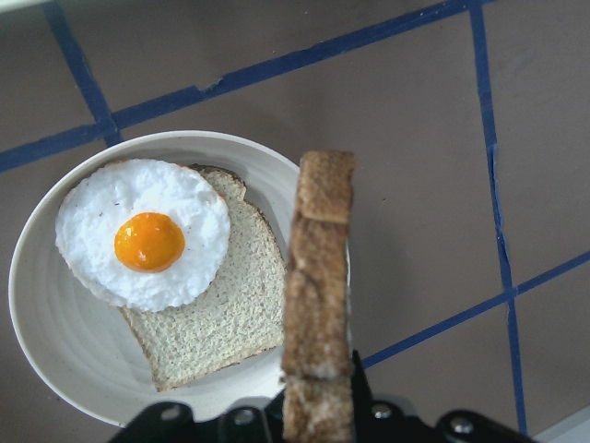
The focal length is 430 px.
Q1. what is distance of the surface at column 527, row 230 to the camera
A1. roughly 35.4 cm

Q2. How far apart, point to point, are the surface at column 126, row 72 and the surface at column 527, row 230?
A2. roughly 32.2 cm

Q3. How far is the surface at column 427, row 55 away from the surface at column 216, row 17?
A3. roughly 13.8 cm

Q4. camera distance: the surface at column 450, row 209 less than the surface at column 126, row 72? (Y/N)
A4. N

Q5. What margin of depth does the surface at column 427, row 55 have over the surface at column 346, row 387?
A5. roughly 17.2 cm

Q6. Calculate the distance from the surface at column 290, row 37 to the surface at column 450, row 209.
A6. roughly 17.2 cm

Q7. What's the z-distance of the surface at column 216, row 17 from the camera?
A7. roughly 23.9 cm

